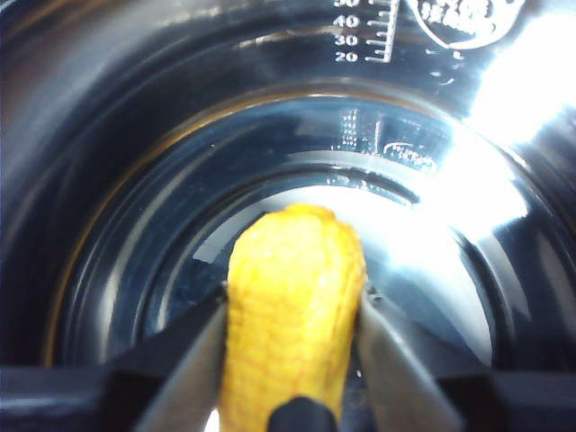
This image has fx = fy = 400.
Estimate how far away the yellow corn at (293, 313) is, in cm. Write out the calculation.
True size ≈ 5.3 cm
Opposite edges: (287, 401), (301, 204)
Apparent size = √((301 − 287)² + (401 − 204)²) = 197 px
Depth = focal length × true size / apparent size = 400 × 5.3 / 197 = 10.8 cm
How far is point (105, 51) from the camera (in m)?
0.111
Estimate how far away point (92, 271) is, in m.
0.148
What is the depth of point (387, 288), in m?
0.158
